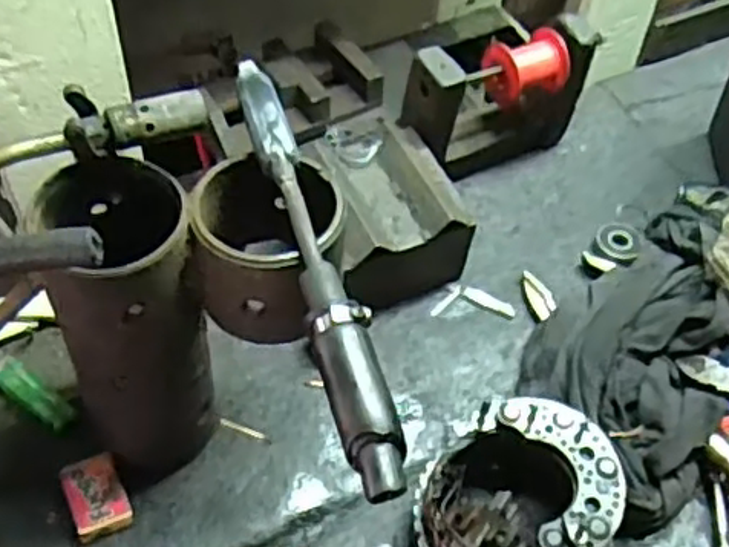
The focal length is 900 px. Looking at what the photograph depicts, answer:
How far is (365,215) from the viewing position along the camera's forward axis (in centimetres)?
70.9

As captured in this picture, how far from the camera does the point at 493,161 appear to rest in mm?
854

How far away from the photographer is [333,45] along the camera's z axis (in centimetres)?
109.5

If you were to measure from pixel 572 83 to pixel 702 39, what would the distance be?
0.248 meters

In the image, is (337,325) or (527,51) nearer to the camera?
(337,325)

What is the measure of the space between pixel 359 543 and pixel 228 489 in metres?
0.102

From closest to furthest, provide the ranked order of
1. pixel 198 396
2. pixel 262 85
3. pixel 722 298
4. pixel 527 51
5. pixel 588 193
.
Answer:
pixel 262 85
pixel 198 396
pixel 722 298
pixel 527 51
pixel 588 193

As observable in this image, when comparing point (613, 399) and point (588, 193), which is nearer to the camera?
point (613, 399)

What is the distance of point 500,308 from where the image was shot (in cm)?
76.0

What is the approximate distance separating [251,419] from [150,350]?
162mm

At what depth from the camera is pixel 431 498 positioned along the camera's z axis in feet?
1.913

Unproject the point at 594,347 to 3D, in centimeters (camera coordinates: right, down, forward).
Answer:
(16.9, 5.4, 66.1)

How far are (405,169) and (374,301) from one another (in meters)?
0.115

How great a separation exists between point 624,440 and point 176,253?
0.346 metres

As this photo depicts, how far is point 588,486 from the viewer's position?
0.542 metres

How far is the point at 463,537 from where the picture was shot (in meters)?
0.544

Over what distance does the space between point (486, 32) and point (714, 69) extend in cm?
44.2

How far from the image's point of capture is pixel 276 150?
1.672 ft

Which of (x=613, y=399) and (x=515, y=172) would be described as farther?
(x=515, y=172)

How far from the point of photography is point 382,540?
24.98 inches

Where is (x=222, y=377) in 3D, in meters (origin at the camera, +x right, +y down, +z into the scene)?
(-0.111, 0.081, 0.700)

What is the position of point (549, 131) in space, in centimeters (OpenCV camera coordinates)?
(17.3, -13.4, 85.2)

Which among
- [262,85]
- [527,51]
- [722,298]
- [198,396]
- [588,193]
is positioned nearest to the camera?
[262,85]
